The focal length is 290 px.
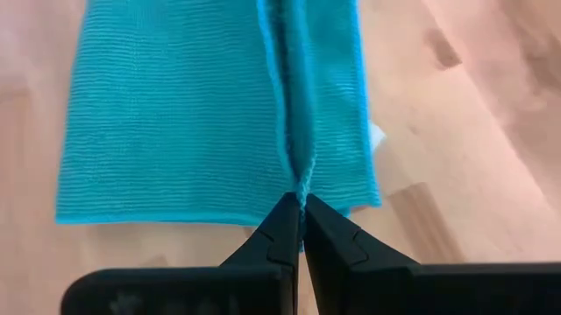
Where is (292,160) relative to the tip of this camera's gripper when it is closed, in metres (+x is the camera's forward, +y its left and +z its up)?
(0.021, 0.005, 0.017)

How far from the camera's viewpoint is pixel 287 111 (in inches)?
5.33

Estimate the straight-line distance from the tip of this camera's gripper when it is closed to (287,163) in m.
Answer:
0.027

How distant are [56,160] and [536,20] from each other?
0.260 meters

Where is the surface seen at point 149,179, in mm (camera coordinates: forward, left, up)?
(137, 62, -11)

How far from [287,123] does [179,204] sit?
0.064 m

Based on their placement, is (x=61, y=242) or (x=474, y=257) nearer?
(x=474, y=257)

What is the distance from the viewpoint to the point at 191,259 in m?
0.142

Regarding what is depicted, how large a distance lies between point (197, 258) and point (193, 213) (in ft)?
0.081

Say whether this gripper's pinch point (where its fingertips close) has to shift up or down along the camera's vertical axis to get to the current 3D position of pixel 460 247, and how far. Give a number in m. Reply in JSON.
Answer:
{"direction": "down", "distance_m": 0.023}

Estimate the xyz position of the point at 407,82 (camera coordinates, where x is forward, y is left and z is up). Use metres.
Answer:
(0.142, -0.064, 0.037)

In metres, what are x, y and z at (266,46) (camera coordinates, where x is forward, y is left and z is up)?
(0.140, 0.006, 0.054)

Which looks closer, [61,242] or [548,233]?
[548,233]

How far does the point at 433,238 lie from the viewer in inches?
5.14

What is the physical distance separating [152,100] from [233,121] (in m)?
0.044

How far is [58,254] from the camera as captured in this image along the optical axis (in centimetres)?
15.0

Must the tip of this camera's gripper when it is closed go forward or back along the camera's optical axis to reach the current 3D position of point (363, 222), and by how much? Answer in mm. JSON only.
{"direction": "forward", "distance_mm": 26}

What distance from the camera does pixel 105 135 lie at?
139 millimetres

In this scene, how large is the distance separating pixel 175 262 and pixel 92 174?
58 millimetres

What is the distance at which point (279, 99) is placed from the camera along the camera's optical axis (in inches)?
5.35

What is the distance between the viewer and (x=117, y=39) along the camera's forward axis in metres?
0.148

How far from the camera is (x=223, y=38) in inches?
5.78

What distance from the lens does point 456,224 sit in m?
0.130

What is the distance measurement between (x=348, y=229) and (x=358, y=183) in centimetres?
5.6
